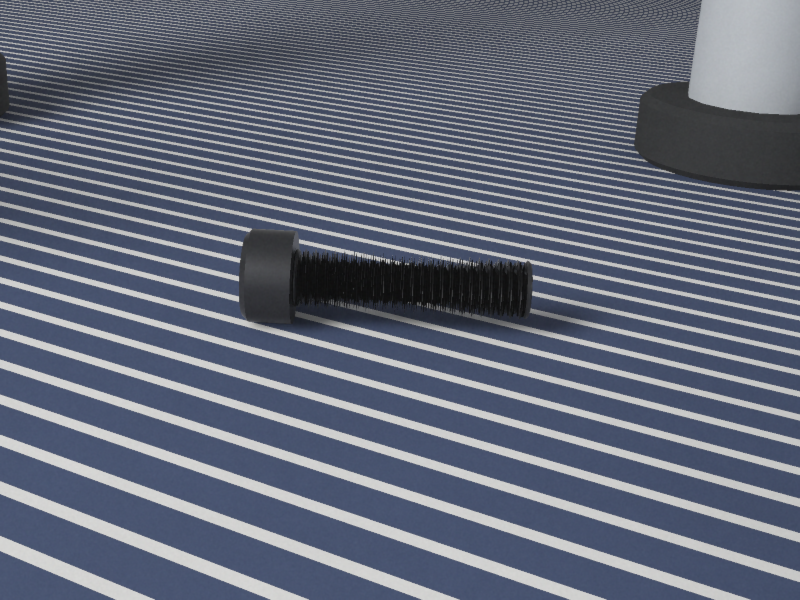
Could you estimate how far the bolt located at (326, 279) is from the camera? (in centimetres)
~35.0 centimeters.
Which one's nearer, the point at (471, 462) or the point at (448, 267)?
The point at (471, 462).
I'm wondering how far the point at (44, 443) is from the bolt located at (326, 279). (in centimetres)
~10.8 centimeters.
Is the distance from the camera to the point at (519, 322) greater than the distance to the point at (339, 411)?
Yes.
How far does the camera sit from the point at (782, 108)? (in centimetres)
~55.9 centimeters.
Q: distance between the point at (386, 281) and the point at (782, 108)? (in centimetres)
~30.8 centimeters.
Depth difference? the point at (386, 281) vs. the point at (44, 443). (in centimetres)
~6.9 centimeters.
